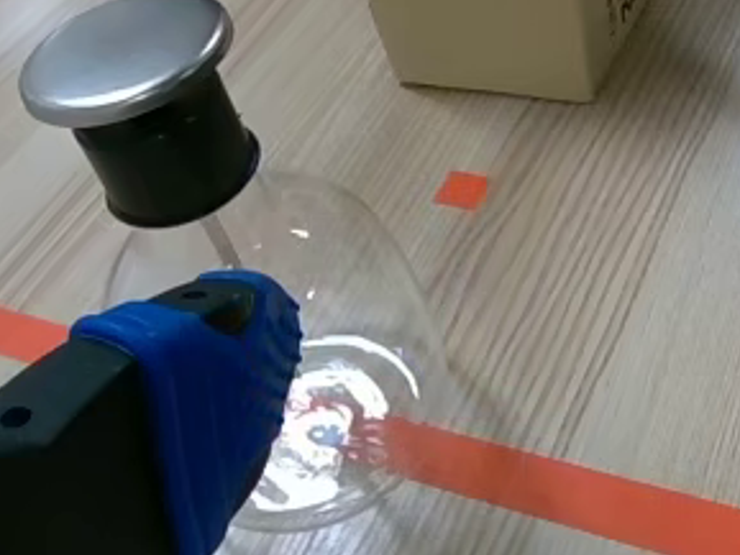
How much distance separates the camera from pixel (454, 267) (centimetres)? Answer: ~37.2 cm
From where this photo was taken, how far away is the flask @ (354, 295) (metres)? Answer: ~0.286 m
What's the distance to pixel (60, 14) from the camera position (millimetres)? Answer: ~590 mm
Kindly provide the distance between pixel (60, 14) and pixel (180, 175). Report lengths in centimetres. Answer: ~39.0 cm
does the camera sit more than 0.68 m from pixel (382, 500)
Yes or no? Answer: no
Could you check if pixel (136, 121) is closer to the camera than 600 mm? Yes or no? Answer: yes
